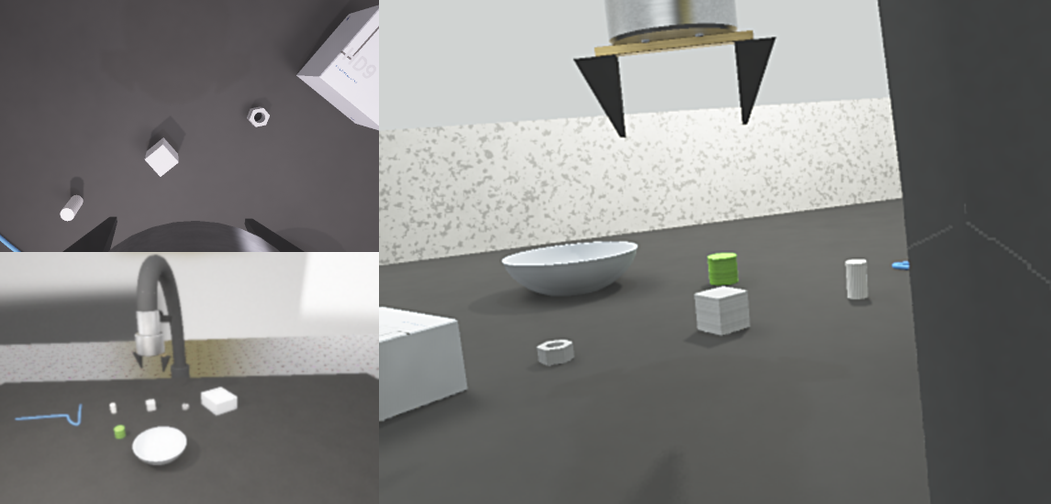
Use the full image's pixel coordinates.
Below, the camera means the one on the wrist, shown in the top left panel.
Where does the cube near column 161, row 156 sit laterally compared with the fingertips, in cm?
Left 1.3 cm
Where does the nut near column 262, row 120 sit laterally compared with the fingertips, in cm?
Right 9.8 cm
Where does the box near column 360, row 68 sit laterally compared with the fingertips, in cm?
Right 16.9 cm
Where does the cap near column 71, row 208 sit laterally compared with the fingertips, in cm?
Left 11.3 cm
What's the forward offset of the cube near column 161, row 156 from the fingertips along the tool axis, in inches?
About 4.4 in
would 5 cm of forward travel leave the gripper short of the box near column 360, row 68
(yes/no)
Yes
